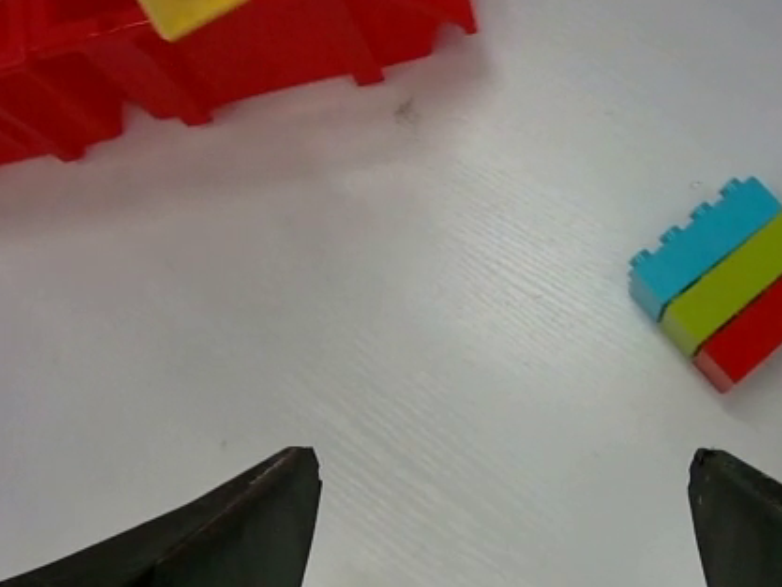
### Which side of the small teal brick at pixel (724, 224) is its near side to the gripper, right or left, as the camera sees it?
left

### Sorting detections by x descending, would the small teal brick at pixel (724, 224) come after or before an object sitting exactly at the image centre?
before

